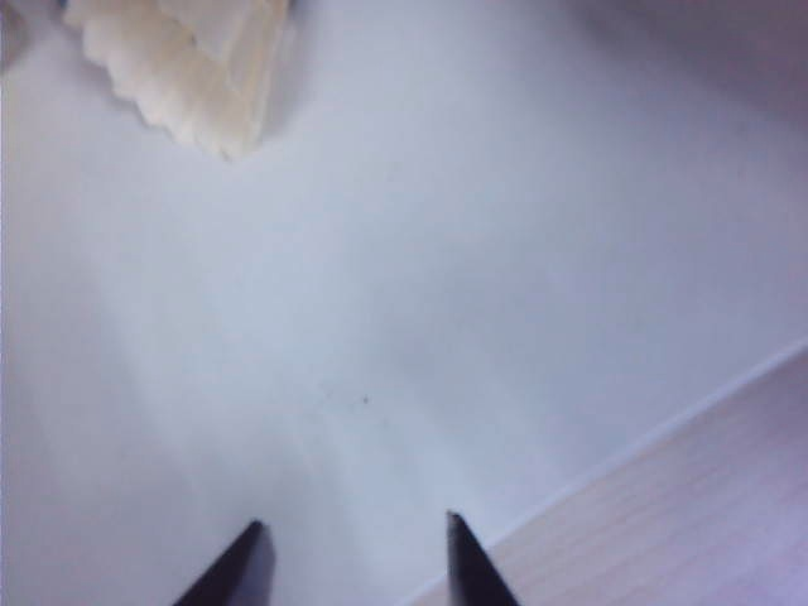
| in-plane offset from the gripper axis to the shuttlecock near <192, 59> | left 7.5 centimeters and up 5.5 centimeters |
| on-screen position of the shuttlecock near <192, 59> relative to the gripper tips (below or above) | above |
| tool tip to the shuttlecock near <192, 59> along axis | 16.7 centimeters |
